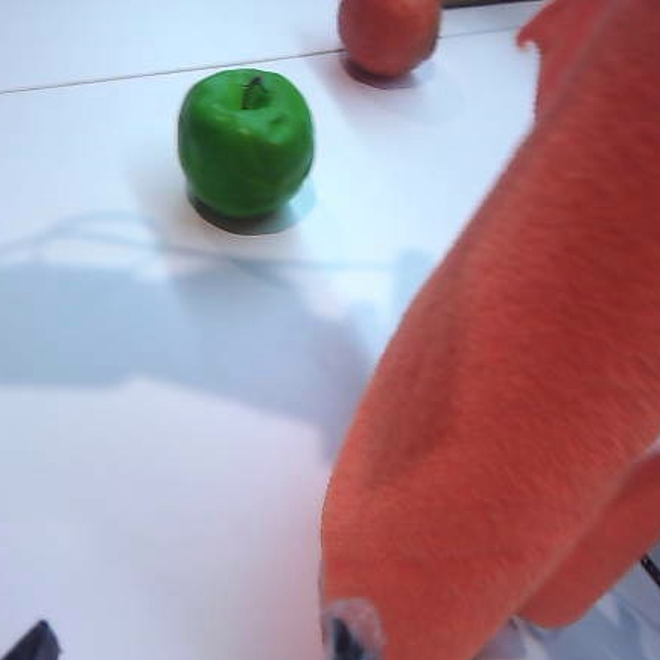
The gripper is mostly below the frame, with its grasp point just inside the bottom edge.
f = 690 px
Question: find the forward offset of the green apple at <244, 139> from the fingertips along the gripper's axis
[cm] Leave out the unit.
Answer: 31.7

